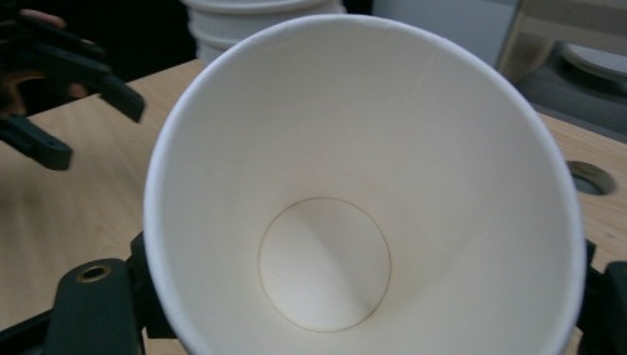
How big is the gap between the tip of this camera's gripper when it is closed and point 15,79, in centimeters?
27.3

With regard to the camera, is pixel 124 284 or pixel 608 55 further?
pixel 608 55

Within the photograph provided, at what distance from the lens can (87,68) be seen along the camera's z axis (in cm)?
25.2

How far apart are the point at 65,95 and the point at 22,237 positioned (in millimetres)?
142

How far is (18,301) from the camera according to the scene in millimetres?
247

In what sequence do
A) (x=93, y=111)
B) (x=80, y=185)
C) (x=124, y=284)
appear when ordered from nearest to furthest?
(x=124, y=284)
(x=80, y=185)
(x=93, y=111)

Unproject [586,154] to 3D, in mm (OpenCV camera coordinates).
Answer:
(289, -25, 335)

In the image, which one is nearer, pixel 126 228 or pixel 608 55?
pixel 126 228

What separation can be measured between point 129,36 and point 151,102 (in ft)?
2.68

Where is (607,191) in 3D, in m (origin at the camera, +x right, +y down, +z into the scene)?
(0.276, 0.012, 0.298)

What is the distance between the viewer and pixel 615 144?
345 mm

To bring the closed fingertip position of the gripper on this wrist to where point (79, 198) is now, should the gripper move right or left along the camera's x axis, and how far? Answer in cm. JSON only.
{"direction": "left", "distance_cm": 24.7}

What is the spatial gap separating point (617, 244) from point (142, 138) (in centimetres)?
48.8

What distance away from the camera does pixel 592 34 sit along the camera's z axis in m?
1.10

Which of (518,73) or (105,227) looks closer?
(105,227)

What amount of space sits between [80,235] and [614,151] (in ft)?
1.77

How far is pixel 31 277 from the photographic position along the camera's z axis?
262 mm

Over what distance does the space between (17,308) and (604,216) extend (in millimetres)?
483

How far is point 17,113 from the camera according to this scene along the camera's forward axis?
21.3 centimetres

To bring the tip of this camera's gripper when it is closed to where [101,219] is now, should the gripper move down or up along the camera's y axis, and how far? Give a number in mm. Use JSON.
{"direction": "down", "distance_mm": 31}

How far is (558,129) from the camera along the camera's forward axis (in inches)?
14.40

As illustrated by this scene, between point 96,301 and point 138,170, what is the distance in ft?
1.10

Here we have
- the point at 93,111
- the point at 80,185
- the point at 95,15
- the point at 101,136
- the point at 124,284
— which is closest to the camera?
the point at 124,284

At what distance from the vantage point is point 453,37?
1451 millimetres

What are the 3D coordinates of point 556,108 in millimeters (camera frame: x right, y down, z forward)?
(1088, -310, 1415)

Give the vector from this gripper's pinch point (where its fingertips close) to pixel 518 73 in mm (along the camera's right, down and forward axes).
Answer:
(987, -516, 1425)

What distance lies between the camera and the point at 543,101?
4.786 feet
